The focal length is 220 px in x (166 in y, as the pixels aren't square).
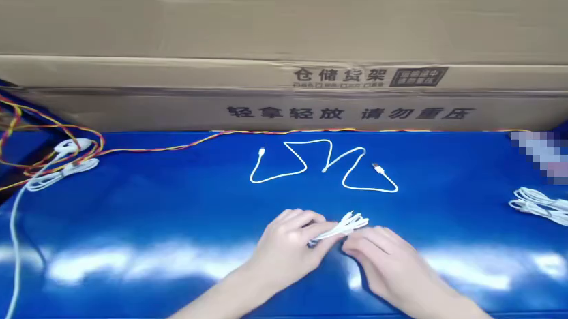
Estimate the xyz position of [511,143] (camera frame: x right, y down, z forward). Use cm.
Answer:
(51.9, -4.6, 42.3)

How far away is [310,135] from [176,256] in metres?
0.345

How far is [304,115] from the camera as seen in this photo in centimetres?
42.7

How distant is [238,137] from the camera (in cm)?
50.2

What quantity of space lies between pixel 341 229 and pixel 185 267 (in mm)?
225

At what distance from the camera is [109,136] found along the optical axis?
0.549 m

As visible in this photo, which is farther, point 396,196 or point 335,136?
point 335,136

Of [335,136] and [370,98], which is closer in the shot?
[370,98]

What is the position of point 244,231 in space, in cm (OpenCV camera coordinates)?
(-5.7, 14.5, 38.3)

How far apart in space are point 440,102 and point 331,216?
34.4 cm

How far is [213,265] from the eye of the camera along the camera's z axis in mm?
355

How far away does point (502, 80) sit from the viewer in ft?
0.944

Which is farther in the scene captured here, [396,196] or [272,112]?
[272,112]

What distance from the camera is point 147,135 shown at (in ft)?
1.778

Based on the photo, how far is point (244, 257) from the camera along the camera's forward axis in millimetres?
360

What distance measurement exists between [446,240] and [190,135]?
0.559 m

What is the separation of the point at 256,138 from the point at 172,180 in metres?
0.185

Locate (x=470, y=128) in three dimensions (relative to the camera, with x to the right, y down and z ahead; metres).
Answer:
(0.429, -0.092, 0.433)

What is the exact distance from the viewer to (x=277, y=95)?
0.370 meters

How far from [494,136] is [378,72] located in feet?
1.272

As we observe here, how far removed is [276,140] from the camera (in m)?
0.480
